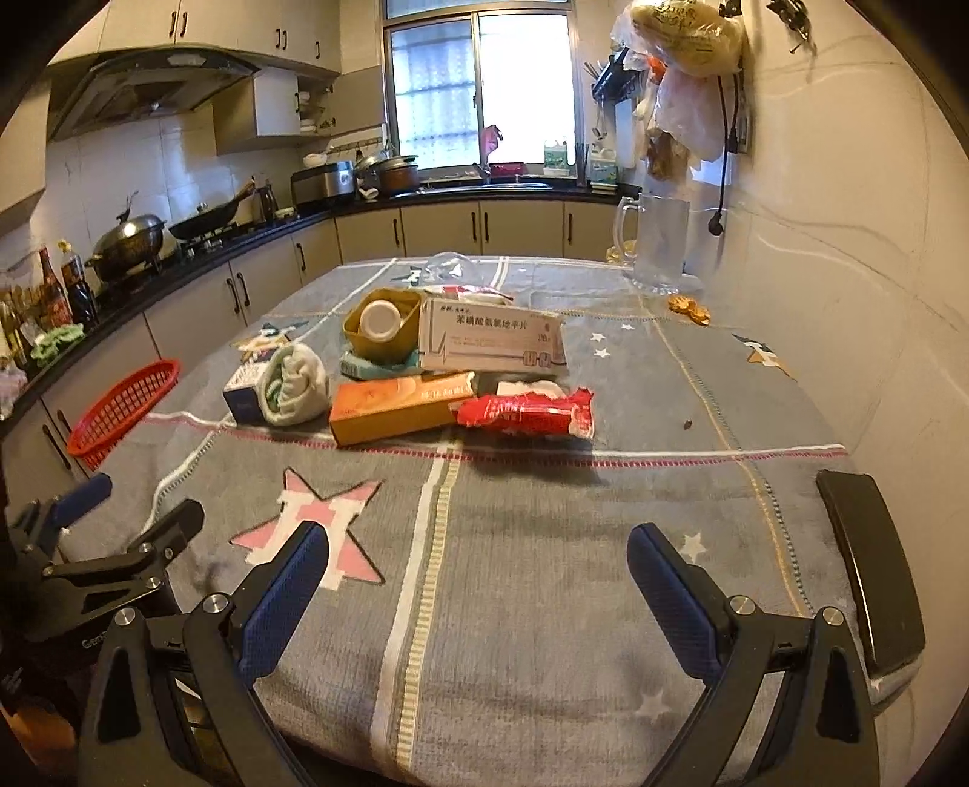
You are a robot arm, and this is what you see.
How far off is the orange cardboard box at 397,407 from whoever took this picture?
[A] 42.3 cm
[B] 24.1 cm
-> B
